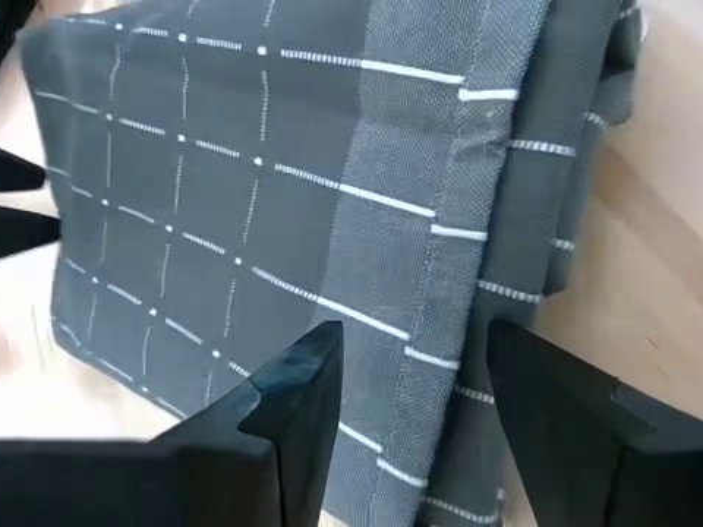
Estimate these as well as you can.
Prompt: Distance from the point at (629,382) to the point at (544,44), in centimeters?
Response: 8.5

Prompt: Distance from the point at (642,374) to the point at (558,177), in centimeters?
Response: 5.9

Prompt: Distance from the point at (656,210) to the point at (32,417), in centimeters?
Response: 32.1

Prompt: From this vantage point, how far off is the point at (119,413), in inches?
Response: 9.1

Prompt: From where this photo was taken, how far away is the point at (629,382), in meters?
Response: 0.117

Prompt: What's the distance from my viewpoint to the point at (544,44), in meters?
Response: 0.093

